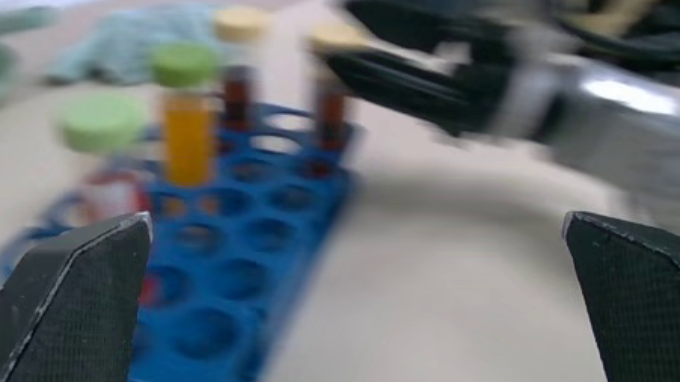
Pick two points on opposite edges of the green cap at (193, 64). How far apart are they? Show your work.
Actual size ≈ 3.3 cm
Edges: (151, 64), (217, 64)
Size in the image = 217 − 151 = 66 px
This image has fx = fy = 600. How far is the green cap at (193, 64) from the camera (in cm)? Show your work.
Distance from the camera = focal length × actual size / size in the image = 600 × 3.3 / 66 = 30.0 cm
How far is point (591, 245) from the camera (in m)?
0.093
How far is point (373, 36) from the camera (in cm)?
38.2
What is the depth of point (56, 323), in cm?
6.7
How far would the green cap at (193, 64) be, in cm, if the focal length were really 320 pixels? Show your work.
Distance from the camera = focal length × actual size / size in the image = 320 × 3.3 / 66 = 16.0 cm
